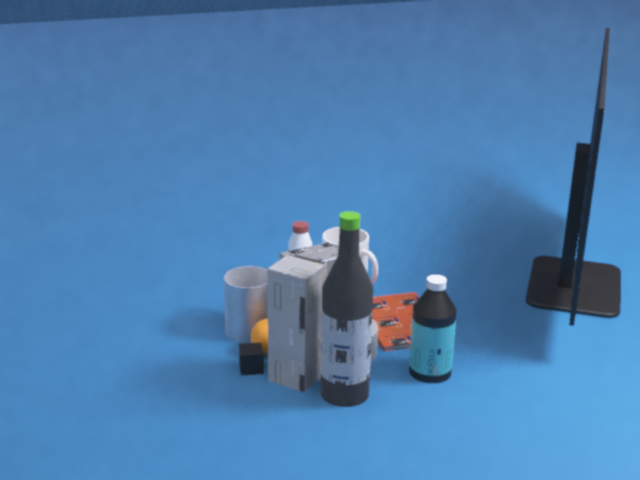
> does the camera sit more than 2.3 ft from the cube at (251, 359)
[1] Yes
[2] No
1
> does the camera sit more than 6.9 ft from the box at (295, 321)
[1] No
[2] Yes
1
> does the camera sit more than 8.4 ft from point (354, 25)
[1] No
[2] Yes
2
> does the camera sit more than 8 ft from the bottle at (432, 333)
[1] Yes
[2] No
2
